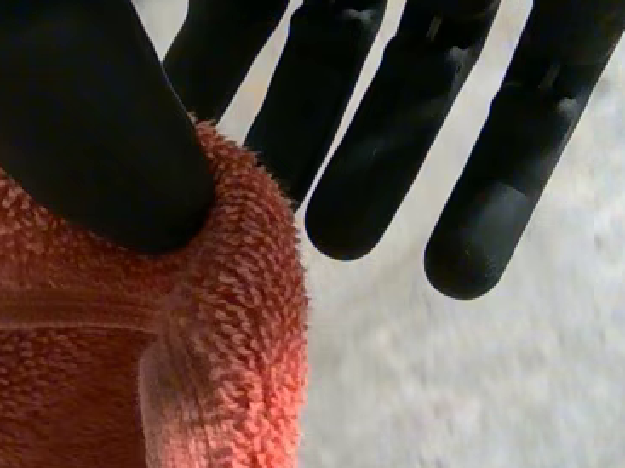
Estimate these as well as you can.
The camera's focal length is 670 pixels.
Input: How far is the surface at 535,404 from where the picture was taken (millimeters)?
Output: 707 mm.
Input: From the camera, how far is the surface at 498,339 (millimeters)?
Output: Its depth is about 739 mm.
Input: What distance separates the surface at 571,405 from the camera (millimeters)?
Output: I'd say 705 mm.
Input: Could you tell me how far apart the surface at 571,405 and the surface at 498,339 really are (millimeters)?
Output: Estimated: 99 mm.
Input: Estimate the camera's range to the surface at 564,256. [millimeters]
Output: That's 780 mm.
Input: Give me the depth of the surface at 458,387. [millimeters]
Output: Somewhere near 717 mm.
